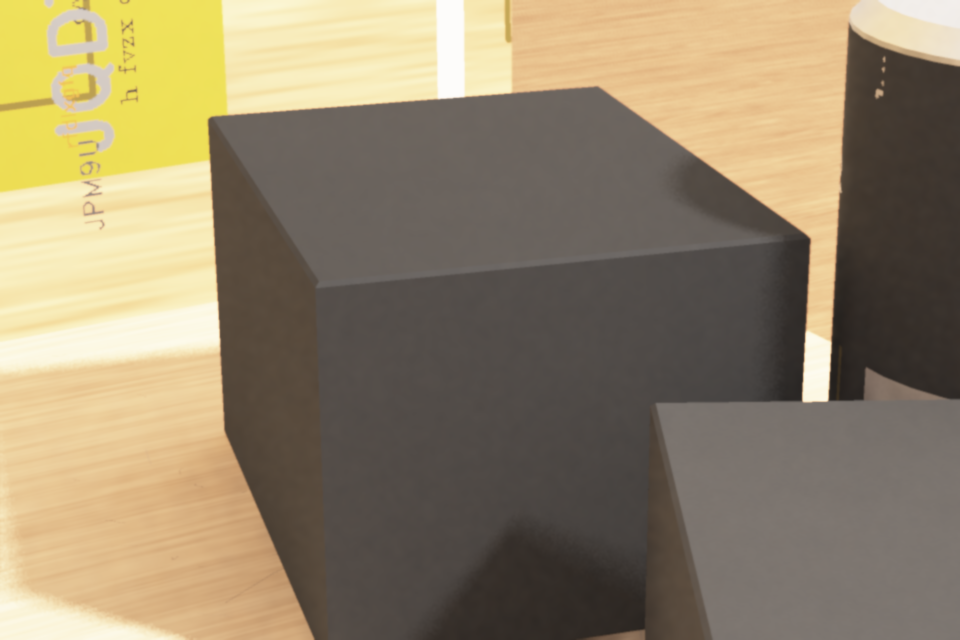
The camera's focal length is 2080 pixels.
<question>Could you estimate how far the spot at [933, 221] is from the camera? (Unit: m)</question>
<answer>I'd say 0.341 metres.</answer>
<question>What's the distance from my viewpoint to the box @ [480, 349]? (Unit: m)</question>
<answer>I'd estimate 0.346 metres.</answer>
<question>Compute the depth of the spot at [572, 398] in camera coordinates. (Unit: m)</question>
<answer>I'd say 0.354 metres.</answer>
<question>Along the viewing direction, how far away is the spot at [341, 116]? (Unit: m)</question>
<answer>About 0.431 metres.</answer>
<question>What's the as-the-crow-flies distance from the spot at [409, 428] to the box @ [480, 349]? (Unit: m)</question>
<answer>Around 0.018 metres, point to point.</answer>
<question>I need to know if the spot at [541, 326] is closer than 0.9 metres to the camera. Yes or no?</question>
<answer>yes</answer>
